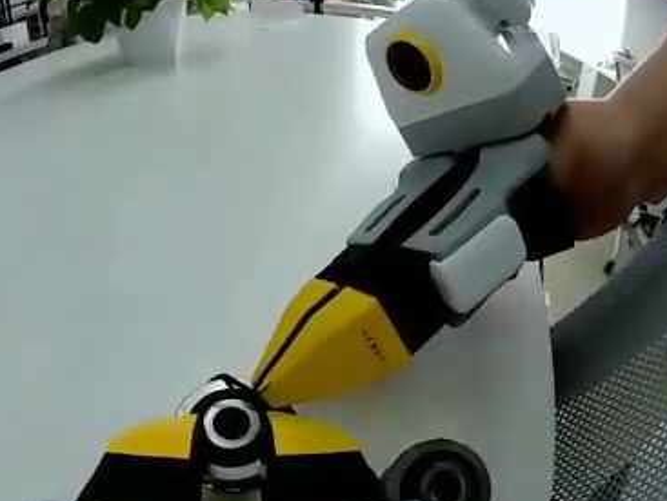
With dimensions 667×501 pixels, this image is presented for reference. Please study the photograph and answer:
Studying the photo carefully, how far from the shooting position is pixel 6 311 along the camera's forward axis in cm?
15.5

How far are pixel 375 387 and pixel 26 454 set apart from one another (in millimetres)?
155

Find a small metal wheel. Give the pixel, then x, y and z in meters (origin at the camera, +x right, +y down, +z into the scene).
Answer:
(231, 429), at (-0.031, 0.060, 0.115)

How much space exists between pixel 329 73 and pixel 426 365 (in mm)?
523

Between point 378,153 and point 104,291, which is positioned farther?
point 378,153

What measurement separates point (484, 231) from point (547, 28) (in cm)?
534.5

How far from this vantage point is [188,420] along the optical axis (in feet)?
0.326

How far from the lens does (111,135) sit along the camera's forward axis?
33.8 centimetres

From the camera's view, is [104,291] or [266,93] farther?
[266,93]

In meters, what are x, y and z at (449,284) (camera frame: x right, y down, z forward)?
(0.035, 0.010, 0.112)

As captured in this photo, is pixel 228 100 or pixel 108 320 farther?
pixel 228 100

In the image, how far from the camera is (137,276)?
0.193 metres

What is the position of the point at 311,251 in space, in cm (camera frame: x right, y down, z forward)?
(-1.3, 0.1, 22.9)

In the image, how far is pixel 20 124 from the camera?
363 millimetres

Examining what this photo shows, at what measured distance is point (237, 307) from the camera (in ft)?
0.618

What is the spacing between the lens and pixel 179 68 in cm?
57.0

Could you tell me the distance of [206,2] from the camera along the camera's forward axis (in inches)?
21.39

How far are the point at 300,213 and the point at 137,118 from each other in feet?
0.845
